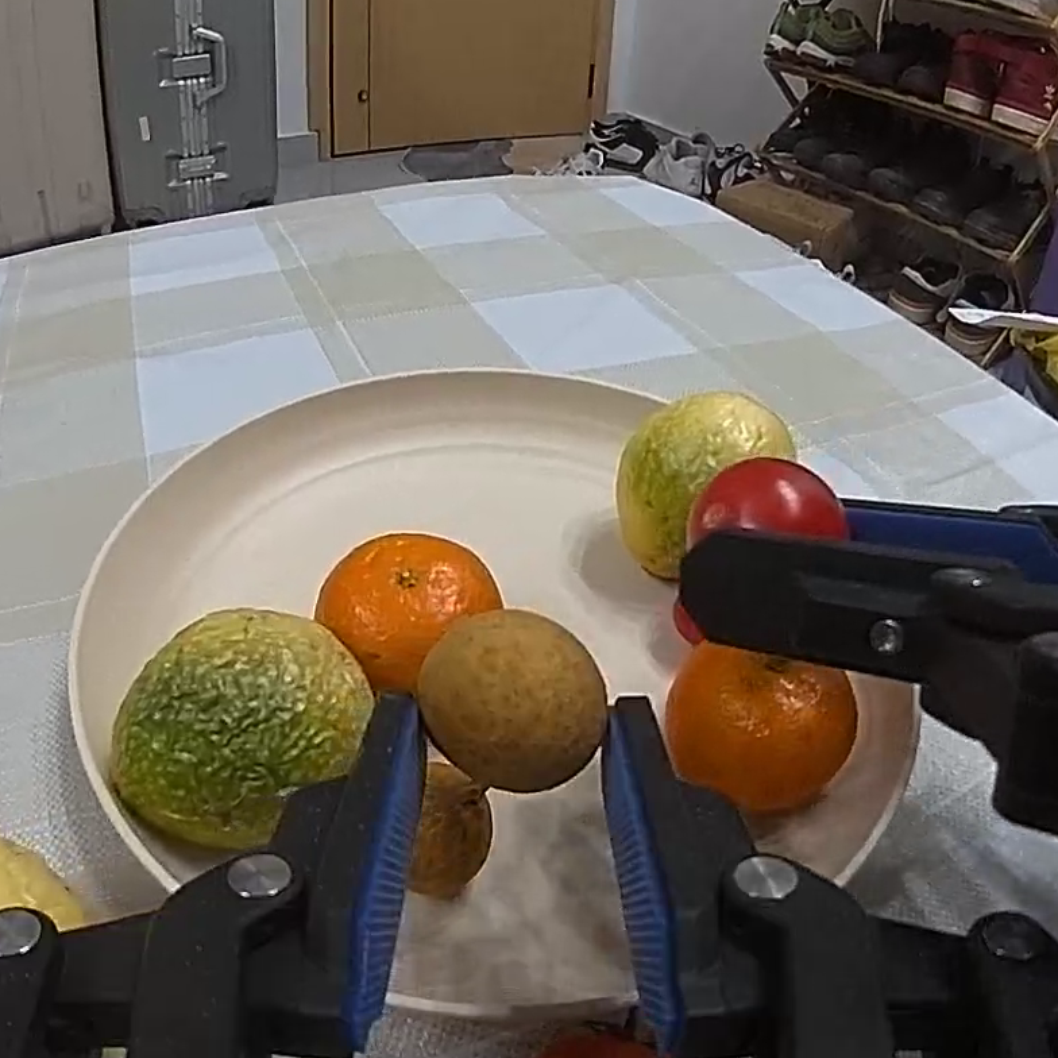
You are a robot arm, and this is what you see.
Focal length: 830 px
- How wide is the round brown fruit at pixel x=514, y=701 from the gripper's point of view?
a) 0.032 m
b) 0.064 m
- a
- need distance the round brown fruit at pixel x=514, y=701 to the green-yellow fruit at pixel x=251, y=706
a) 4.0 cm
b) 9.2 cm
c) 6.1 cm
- c
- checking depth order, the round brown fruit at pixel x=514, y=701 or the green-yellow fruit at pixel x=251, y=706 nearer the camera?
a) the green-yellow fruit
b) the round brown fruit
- b
